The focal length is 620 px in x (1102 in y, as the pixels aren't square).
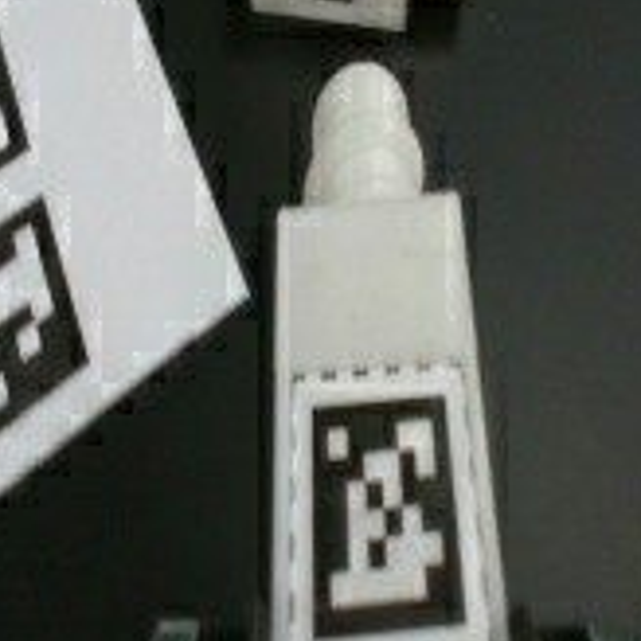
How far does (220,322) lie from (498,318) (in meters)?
0.094

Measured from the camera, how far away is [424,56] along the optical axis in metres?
0.251

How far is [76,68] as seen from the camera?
0.249m

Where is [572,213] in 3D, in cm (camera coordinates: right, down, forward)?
(9.3, -2.2, 22.3)

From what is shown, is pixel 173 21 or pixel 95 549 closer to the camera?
pixel 95 549

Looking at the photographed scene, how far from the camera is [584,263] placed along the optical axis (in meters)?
0.215

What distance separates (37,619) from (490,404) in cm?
13.9

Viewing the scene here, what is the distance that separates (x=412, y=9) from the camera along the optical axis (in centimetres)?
26.0

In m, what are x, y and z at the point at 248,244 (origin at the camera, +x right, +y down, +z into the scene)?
(-0.025, -0.015, 0.219)

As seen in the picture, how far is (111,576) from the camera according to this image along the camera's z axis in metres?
0.180

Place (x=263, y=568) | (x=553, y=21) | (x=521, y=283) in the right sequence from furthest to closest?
(x=553, y=21) > (x=521, y=283) > (x=263, y=568)

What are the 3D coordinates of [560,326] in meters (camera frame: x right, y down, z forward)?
(0.082, 0.001, 0.206)

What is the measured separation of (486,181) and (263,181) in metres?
0.083

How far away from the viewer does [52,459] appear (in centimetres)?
19.2

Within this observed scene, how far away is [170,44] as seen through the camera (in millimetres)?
253

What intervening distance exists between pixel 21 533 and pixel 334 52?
14.9 cm

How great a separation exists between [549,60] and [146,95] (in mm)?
161

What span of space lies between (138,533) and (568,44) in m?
0.198

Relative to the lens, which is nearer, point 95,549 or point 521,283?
point 95,549

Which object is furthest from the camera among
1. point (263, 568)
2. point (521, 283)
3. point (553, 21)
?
point (553, 21)

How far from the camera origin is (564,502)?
0.606 feet

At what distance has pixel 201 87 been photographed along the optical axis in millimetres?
245

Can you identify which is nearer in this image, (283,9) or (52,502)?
(52,502)
